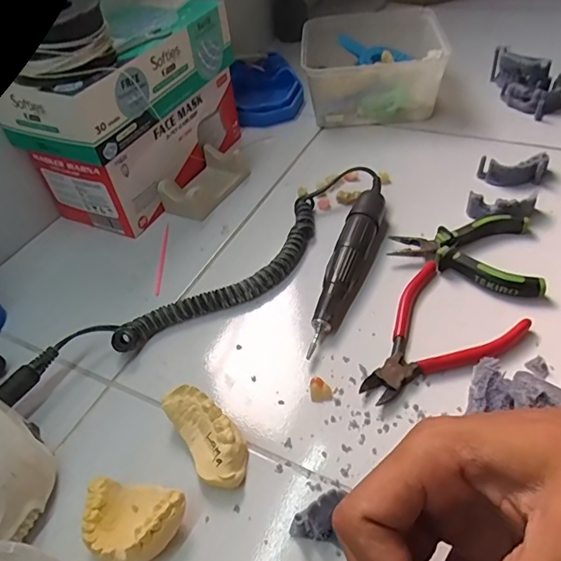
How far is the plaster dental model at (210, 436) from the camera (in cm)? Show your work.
Opposite edges: (182, 384), (238, 487)
Real span across the line of sight ≈ 7.3 cm
Apparent span = √((238 - 182)² + (487 - 384)²) = 117 px
Focal length ≈ 480 px
Distance from the camera = focal length · real span / apparent span = 480 · 7.3 / 117 = 29.9 cm
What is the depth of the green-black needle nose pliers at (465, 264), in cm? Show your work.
Opposite edges: (389, 236), (544, 294)
Real span across the line of sight ≈ 13.4 cm
Apparent span = √((544 - 389)² + (294 - 236)²) = 165 px
Distance from the camera = focal length · real span / apparent span = 480 · 13.4 / 165 = 39.0 cm
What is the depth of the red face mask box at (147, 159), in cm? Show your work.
Opposite edges: (56, 206), (239, 128)
Real span across the line of sight ≈ 20.9 cm
Apparent span = √((239 - 56)² + (206 - 128)²) = 199 px
Distance from the camera = focal length · real span / apparent span = 480 · 20.9 / 199 = 50.4 cm
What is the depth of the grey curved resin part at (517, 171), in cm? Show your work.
Opposite edges: (476, 172), (547, 168)
Real span across the line of sight ≈ 6.7 cm
Apparent span = √((547 - 476)² + (172 - 168)²) = 71 px
Distance from the camera = focal length · real span / apparent span = 480 · 6.7 / 71 = 45.3 cm
